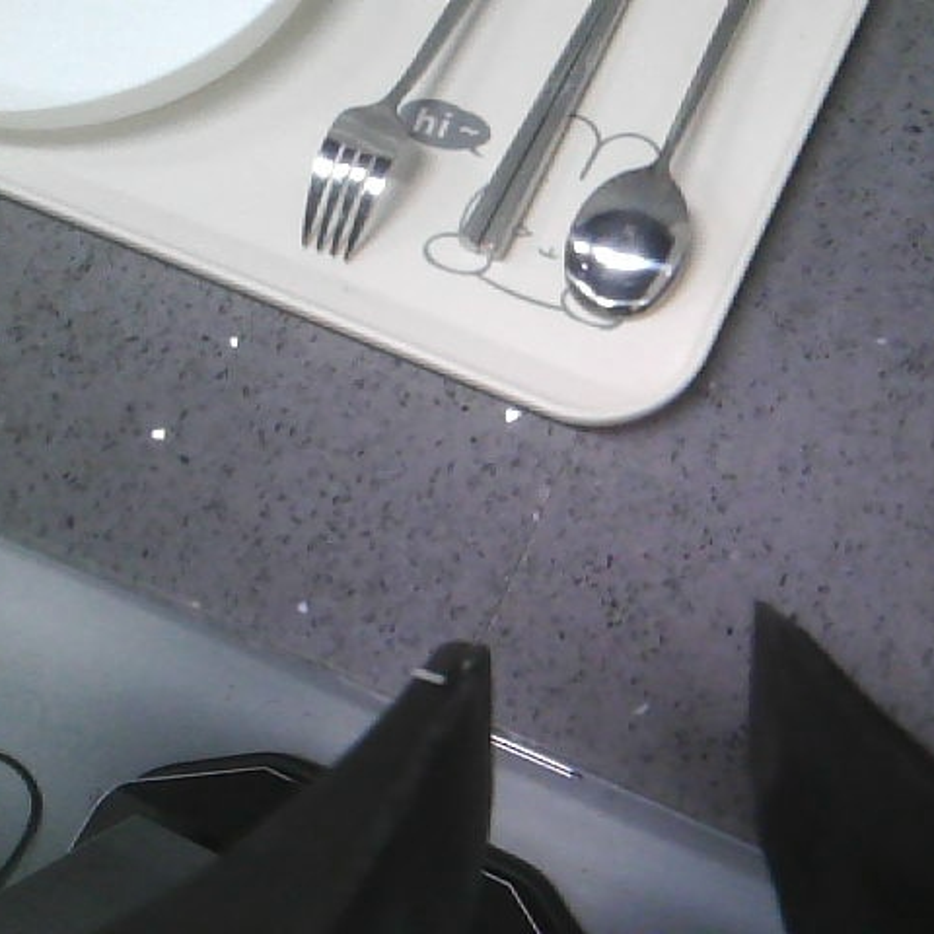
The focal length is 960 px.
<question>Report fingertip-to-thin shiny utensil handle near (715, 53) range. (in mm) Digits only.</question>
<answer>269</answer>
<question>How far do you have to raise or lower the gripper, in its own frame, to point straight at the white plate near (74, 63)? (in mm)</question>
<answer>up by 77</answer>
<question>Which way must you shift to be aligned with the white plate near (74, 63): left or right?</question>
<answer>left</answer>
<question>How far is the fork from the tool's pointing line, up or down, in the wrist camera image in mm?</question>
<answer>up by 56</answer>
